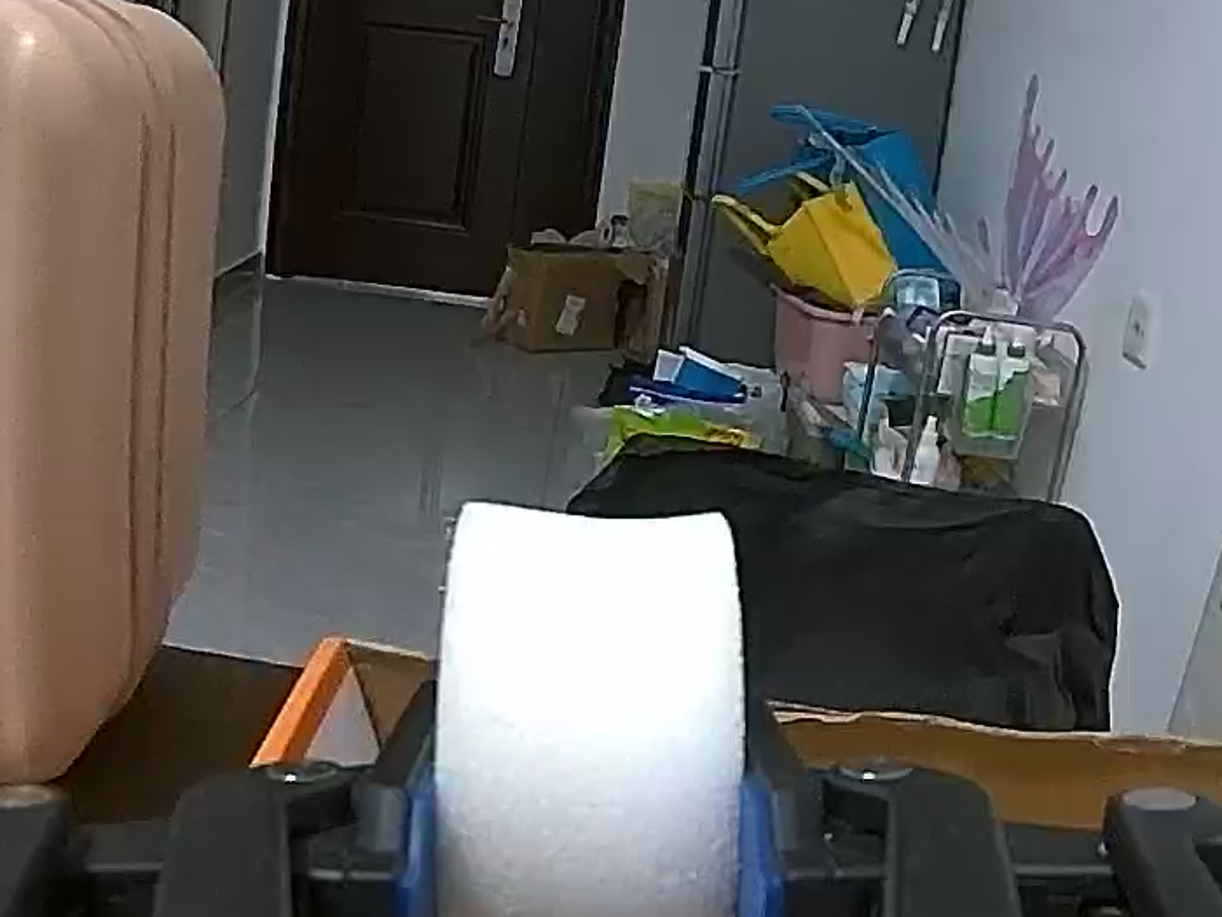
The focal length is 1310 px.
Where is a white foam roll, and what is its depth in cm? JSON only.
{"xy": [594, 640], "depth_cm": 12.4}
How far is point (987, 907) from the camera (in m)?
0.08
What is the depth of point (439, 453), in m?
3.16
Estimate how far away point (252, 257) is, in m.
4.66
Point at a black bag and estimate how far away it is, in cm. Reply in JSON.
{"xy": [913, 599], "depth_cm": 112.3}
